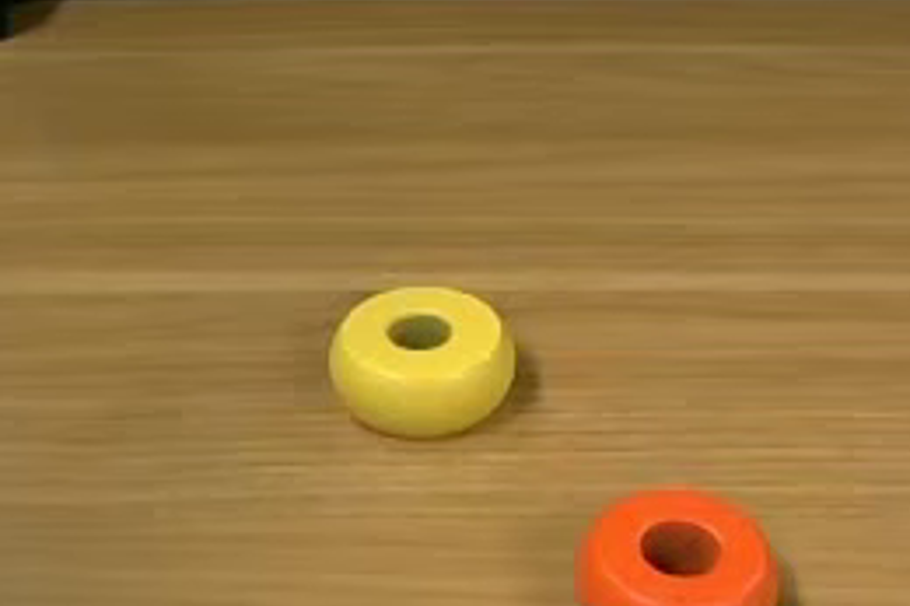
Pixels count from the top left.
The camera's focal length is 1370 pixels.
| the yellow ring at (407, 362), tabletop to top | 0.022 m |
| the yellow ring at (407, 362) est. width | 0.047 m |
